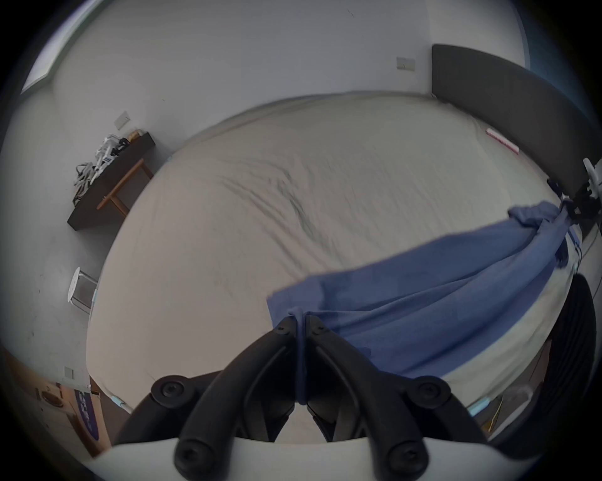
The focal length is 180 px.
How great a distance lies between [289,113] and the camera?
732 mm

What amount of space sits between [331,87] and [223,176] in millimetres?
1078

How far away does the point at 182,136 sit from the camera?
39.62 inches

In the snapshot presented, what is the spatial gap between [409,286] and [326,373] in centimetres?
16.9

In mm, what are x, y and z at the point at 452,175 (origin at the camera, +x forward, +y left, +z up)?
(297, -353, 155)

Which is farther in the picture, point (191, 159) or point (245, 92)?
point (245, 92)

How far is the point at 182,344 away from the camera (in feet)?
0.663

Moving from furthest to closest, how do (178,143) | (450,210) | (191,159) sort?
(178,143) > (191,159) > (450,210)

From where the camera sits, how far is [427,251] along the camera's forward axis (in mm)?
210

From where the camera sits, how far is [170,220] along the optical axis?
0.395m

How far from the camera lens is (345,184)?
329 mm

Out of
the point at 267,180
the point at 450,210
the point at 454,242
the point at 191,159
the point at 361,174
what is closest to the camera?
the point at 454,242

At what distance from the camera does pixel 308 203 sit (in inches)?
12.50

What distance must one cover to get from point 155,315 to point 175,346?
8.5cm

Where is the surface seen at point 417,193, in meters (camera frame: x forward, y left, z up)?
(0.285, -0.222, 0.092)

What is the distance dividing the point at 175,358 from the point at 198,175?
54.9 cm

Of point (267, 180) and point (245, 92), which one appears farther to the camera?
point (245, 92)

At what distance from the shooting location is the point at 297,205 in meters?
0.320

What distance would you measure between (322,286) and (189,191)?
0.492m

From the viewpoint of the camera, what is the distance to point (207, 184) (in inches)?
17.73

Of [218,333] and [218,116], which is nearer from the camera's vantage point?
[218,333]

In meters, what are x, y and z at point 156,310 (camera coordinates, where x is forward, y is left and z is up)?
(0.243, 0.270, -0.130)

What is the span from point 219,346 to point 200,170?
1.894ft
